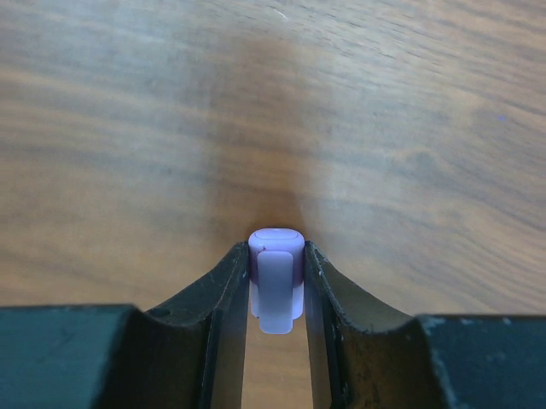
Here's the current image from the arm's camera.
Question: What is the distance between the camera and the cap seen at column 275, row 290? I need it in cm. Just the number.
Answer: 13.9

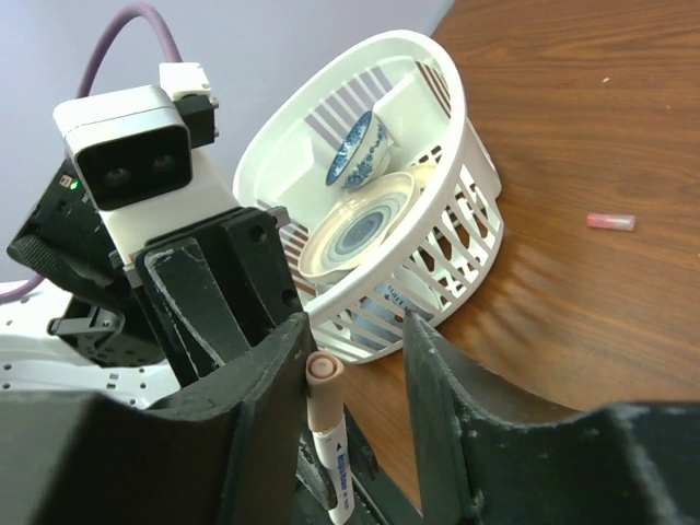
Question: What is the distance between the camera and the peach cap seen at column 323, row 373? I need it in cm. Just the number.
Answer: 12.9

